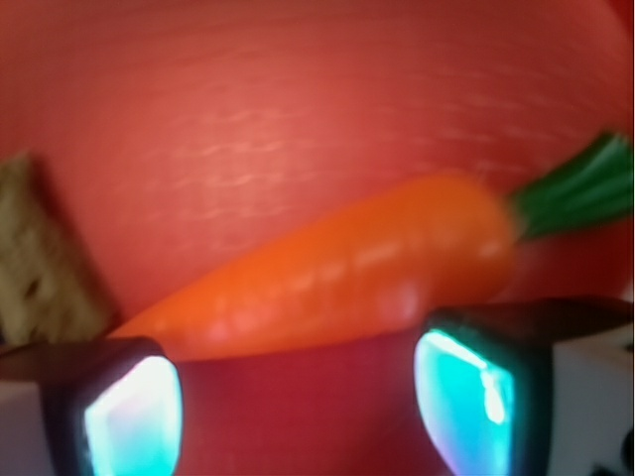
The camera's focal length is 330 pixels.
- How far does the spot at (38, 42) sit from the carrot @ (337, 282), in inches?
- Best guess: 4.4 in.
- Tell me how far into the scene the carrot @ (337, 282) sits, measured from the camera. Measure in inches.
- 2.7 in or so.
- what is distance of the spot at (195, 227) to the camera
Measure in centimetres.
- About 8.6 cm.
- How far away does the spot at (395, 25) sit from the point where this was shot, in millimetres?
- I'd estimate 83 mm.
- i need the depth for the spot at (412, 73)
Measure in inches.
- Estimated at 3.3 in.
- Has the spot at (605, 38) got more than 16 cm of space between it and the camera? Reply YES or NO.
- NO
